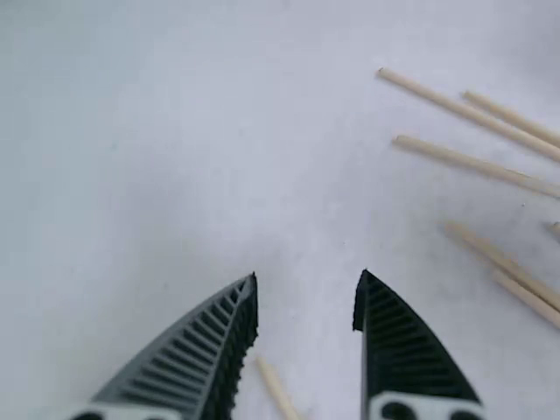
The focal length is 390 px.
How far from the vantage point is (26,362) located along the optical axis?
8.11 inches

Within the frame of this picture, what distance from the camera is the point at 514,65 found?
24.7 centimetres

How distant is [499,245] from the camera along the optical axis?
0.649ft

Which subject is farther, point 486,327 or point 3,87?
point 3,87

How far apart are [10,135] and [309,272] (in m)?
0.239

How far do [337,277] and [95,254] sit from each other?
139mm

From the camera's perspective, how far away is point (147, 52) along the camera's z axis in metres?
0.302

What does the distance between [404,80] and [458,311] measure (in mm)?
147

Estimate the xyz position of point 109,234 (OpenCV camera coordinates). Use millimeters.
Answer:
(-100, 15, 234)

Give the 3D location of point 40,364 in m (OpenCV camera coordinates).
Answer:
(-0.124, 0.080, 0.204)

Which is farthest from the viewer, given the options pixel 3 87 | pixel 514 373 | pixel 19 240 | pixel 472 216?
pixel 3 87

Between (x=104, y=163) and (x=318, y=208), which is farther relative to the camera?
(x=104, y=163)

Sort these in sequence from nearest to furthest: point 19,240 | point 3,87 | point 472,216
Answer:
point 472,216 < point 19,240 < point 3,87

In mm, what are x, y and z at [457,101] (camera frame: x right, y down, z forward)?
(108, -66, 241)

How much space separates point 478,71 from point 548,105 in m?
0.045

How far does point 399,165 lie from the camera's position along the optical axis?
0.742ft

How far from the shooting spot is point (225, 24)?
304 mm

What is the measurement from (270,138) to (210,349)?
17.3cm

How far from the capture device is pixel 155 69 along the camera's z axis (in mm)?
292

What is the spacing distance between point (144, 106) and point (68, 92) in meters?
0.067

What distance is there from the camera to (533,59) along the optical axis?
24.7cm

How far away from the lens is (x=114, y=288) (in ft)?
0.714

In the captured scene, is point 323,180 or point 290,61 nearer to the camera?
point 323,180
